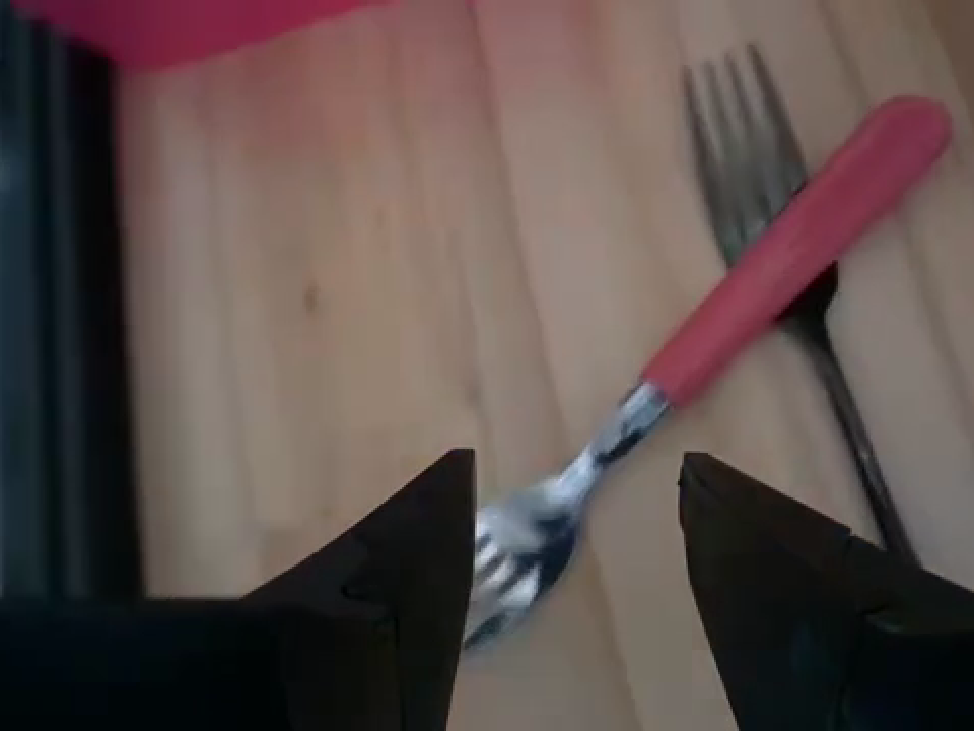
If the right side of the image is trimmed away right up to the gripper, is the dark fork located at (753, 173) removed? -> yes
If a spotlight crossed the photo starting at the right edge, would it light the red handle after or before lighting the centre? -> before
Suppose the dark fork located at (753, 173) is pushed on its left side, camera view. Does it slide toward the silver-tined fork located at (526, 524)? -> no
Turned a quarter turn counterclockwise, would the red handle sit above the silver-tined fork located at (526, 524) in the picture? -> yes
